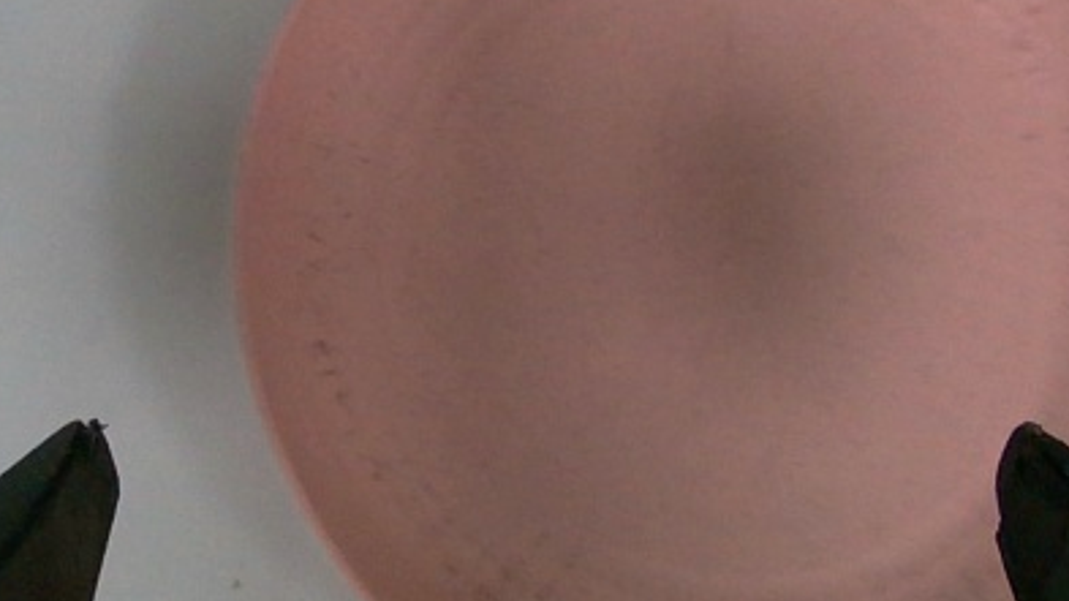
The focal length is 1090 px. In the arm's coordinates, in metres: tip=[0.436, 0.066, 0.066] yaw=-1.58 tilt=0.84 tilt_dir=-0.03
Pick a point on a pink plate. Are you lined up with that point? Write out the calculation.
Pink plate: pixel (741, 145)
Going straight down, the gripper lands at: (444, 504)
Error right in the picture ≈ 0.071 m
Error up in the picture ≈ 0.087 m
Picture right, in the arm's axes = (cos(yaw), sin(yaw)) = (cos(-1.58), sin(-1.58)) = (-0.009, -1.000)
Picture up, in the arm's axes = (-sin(yaw), cos(yaw)) = (1.000, -0.009)
Move = error right × picture right + error up × picture up = 0.071 × (-0.009, -1.000) + 0.087 × (1.000, -0.009) = (0.086, -0.072) m
Goal = tip + move = (0.436, 0.066) + (0.086, -0.072) = (0.522, -0.006) m
Length of the move = √(0.086² + (-0.072)²) = 0.112 m
Lined up (within 0.02 m)? 0.112 ≥ 0.02, so no
